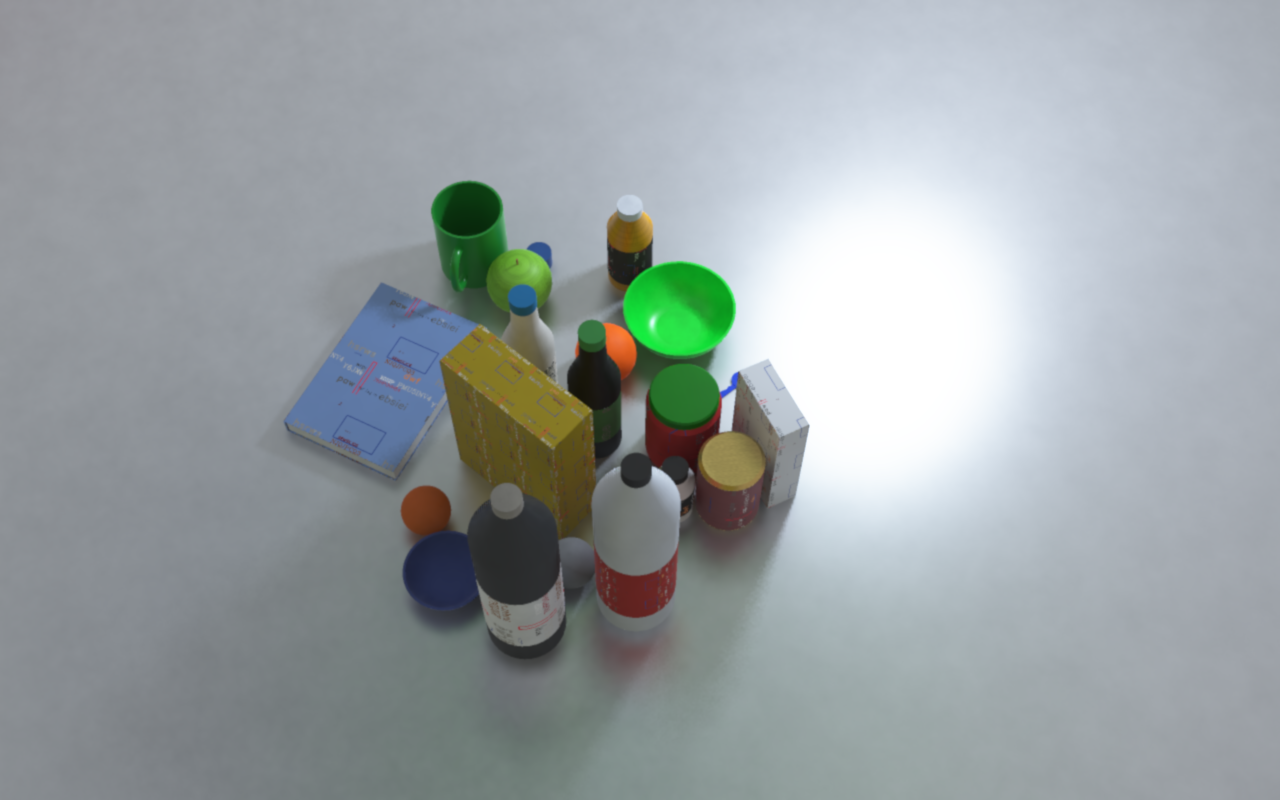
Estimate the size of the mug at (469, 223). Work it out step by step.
Real size: about 13.1 cm
Edges: (461, 181), (481, 286)
Apparent size = sqrt((481 - 461)^2 + (286 - 181)^2) = 107 px
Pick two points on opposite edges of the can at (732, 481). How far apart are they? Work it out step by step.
Real size: about 6.9 cm
Edges: (697, 476), (761, 485)
Apparent size = sqrt((761 - 697)^2 + (485 - 476)^2) = 65 px
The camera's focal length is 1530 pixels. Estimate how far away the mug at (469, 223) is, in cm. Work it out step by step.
Depth = focal length * real size / apparent size = 1530 * 13.1 / 107 = 187.3 cm
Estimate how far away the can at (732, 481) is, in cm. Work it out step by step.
Depth = focal length * real size / apparent size = 1530 * 6.9 / 65 = 162.4 cm
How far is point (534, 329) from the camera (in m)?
1.67
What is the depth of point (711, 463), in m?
1.67
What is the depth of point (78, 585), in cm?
171.5
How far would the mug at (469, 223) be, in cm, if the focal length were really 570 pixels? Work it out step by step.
Depth = focal length * real size / apparent size = 570 * 13.1 / 107 = 69.8 cm
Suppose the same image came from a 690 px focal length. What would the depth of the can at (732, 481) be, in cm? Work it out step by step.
Depth = focal length * real size / apparent size = 690 * 6.9 / 65 = 73.2 cm
